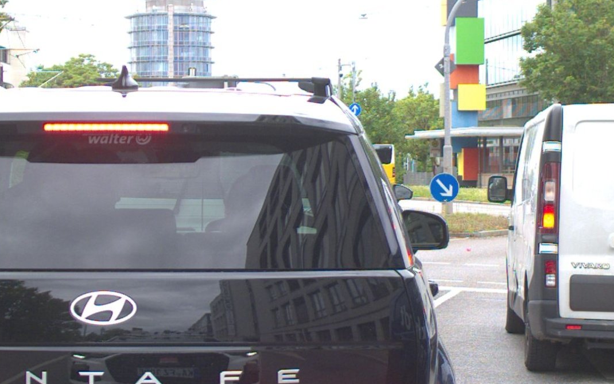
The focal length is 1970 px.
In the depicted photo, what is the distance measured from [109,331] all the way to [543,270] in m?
9.94

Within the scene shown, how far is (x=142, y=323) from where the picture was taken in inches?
189

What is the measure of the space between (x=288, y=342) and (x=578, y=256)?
8763mm

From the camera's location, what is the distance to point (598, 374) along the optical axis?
46.7ft

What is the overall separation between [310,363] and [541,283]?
32.1 feet

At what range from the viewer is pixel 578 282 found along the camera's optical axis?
1342cm

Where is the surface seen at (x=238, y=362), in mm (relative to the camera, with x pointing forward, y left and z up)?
(4979, 173, -429)

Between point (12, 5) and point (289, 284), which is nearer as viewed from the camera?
point (289, 284)

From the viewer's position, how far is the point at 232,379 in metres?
4.81

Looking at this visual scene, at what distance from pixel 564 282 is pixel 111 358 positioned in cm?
886

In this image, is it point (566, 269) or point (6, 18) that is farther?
point (6, 18)

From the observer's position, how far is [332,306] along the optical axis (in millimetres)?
4884

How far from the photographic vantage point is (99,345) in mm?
4874

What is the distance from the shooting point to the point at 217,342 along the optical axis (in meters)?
4.79

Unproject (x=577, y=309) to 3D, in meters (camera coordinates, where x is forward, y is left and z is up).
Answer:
(13.42, -1.84, -0.79)

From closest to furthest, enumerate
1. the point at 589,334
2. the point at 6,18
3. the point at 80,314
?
the point at 80,314, the point at 589,334, the point at 6,18

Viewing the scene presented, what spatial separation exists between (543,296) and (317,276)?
989 cm

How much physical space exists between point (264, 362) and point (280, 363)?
1.9 inches

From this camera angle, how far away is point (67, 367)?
4.86m

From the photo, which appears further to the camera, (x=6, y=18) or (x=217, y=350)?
(x=6, y=18)

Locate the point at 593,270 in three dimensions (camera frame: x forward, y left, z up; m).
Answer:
(13.45, -1.95, -0.53)

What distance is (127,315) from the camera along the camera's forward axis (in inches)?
190

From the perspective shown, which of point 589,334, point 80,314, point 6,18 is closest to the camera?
point 80,314
